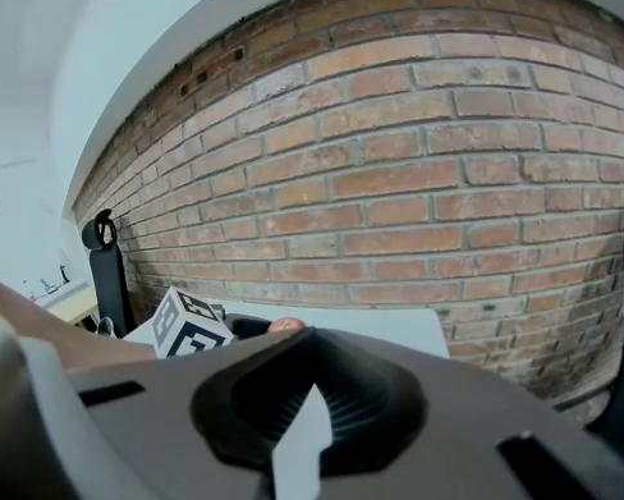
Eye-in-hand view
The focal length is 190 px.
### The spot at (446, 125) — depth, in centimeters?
23.4 cm from the camera.

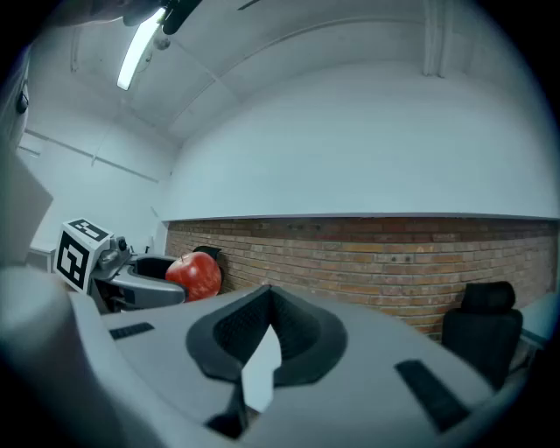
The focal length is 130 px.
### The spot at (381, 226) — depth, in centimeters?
63.1 cm from the camera.

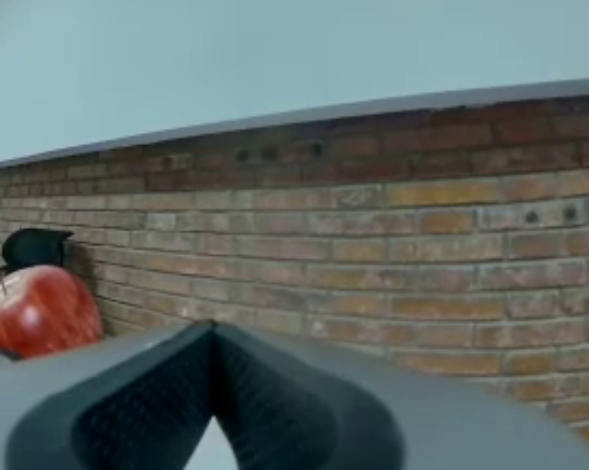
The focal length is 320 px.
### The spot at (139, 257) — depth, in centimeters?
86.7 cm from the camera.

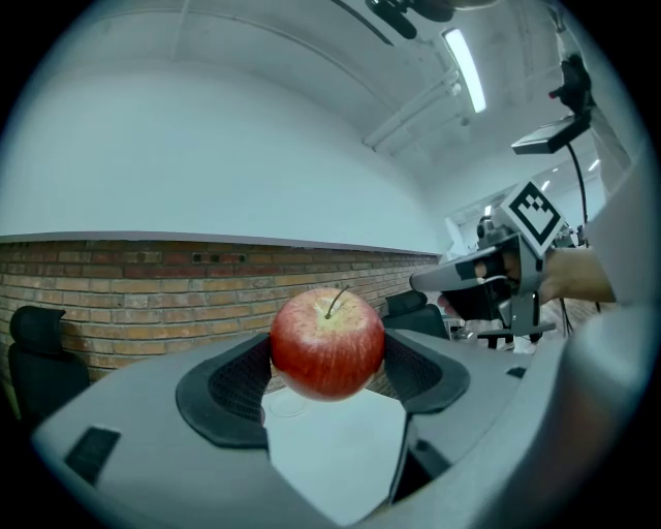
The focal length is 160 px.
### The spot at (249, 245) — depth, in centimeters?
66.4 cm from the camera.

